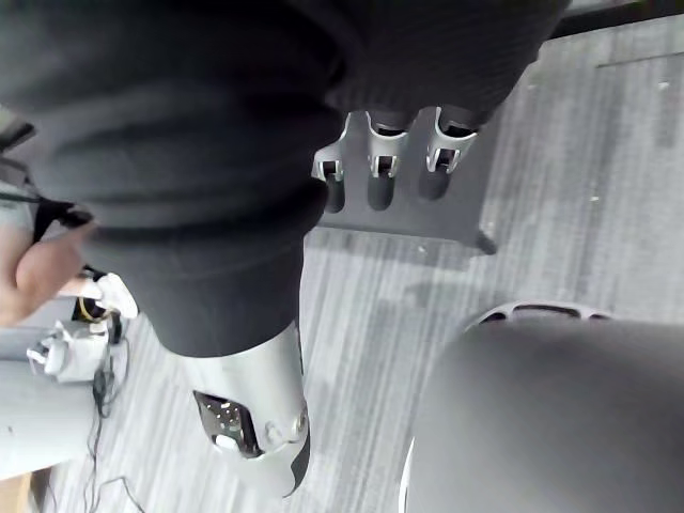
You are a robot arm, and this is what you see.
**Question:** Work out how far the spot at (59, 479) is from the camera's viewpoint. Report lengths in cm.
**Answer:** 165.9cm

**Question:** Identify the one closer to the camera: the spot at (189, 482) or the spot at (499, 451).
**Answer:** the spot at (499, 451)

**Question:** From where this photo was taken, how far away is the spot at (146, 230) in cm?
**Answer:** 5.0cm

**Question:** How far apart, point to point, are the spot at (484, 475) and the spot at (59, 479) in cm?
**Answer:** 237.8cm

